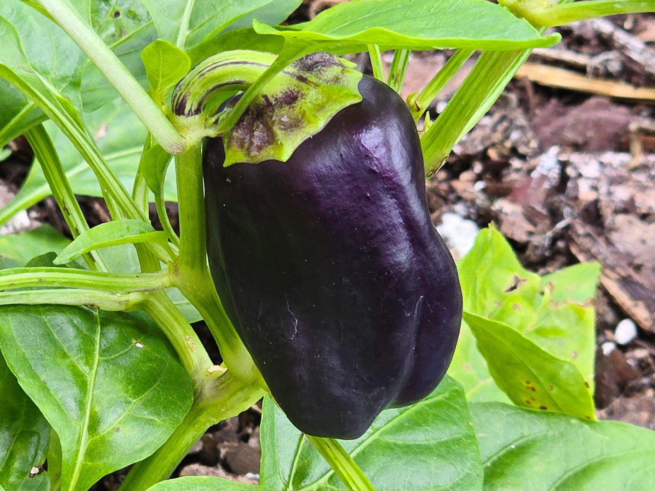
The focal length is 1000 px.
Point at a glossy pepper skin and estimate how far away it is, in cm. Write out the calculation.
Pixel: (337, 267)
Opposite edges: (321, 131), (357, 435)
Size in pixels = √((357 - 321)² + (435 - 131)²) = 306 px
Real size ≈ 7.6 cm
Distance from the camera = focal length · real size / size in pixels = 1000 · 7.6 / 306 = 24.8 cm
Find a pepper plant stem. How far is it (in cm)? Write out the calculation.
Pixel: (198, 264)
Opposite edges: (176, 156), (233, 373)
Size in pixels = √((233 - 176)² + (373 - 156)²) = 224 px
Real size ≈ 6.0 cm
Distance from the camera = focal length · real size / size in pixels = 1000 · 6.0 / 224 = 26.8 cm
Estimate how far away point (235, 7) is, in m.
0.290
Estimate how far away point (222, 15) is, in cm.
29.4
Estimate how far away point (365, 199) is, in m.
0.241
